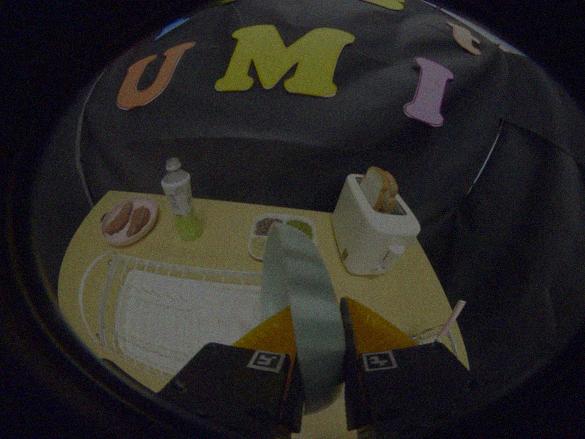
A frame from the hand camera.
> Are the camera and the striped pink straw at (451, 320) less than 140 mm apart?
No
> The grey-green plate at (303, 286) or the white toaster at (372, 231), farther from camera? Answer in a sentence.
The more distant is the white toaster.
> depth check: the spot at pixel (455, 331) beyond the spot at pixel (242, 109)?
No
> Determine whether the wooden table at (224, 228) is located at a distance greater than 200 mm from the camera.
Yes
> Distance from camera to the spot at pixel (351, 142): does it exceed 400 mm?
Yes
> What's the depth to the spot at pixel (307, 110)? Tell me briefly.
Close to 467 mm.
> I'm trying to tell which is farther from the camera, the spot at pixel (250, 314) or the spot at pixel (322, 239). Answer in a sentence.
My answer is the spot at pixel (322, 239).
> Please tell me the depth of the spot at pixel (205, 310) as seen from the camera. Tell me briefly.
Approximately 311 mm.
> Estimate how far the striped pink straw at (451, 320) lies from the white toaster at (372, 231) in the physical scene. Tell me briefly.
239 mm
